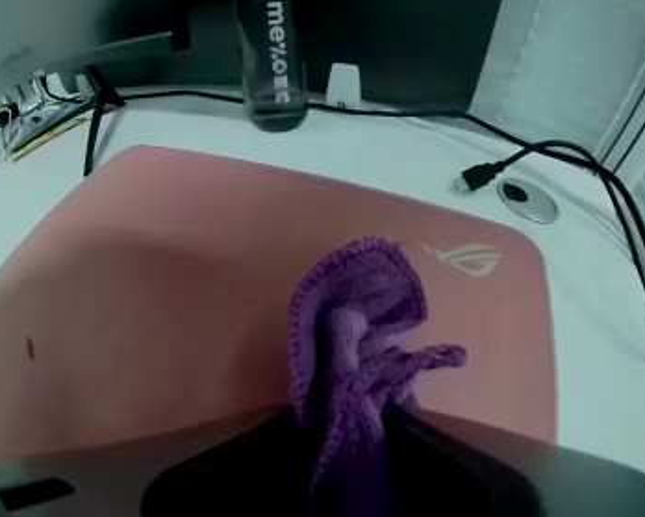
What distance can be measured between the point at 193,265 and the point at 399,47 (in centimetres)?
29.4

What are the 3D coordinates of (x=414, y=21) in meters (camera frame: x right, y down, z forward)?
(0.087, -0.243, 0.229)

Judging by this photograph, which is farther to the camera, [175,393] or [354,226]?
[354,226]

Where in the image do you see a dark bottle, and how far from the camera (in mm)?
[269, 26], 213 mm

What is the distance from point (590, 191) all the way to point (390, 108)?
26.2cm

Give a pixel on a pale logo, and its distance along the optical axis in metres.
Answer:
(462,252), 0.186 metres

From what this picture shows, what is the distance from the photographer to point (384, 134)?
29.5cm

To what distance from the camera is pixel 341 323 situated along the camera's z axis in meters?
0.10

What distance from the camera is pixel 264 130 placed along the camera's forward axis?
302mm

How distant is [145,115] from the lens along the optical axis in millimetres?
361

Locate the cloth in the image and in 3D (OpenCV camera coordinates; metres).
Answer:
[349,334], at (0.009, 0.027, 0.095)

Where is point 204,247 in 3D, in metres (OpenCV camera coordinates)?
(-0.083, -0.008, 0.193)

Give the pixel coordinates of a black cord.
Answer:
(627,199)

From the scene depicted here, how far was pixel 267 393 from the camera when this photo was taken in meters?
0.13

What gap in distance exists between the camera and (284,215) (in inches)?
8.31

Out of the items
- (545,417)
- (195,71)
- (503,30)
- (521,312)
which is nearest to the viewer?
(545,417)

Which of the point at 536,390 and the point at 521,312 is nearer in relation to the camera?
the point at 536,390

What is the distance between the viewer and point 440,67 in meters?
0.26

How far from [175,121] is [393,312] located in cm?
38.2

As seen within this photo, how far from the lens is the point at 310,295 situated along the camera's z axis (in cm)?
9.8

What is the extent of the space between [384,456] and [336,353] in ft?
0.13
